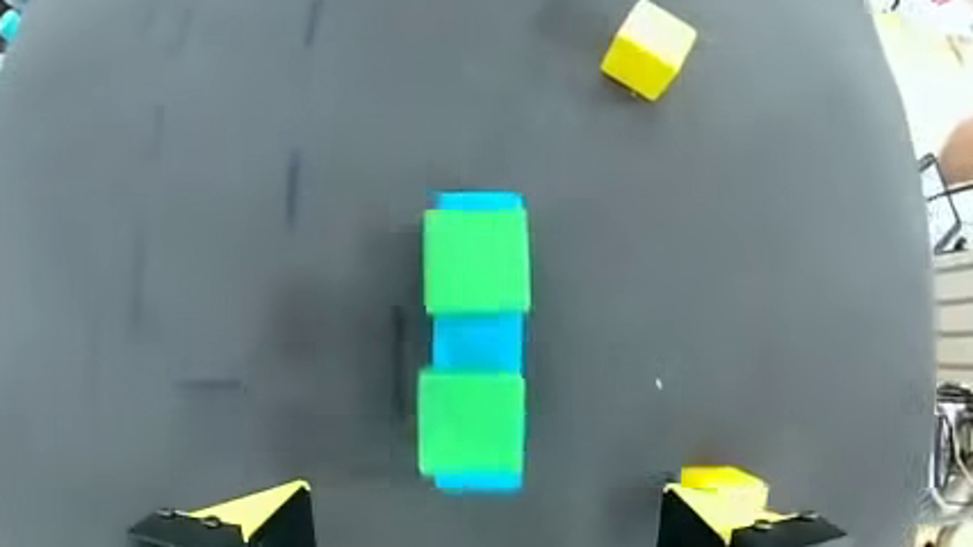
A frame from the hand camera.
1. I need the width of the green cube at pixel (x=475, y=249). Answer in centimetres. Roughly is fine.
3 cm
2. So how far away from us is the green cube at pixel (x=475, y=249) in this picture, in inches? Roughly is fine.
5 in
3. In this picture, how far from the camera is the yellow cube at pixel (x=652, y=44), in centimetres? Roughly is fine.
17 cm
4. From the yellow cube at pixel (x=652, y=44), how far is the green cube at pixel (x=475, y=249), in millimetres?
129 mm
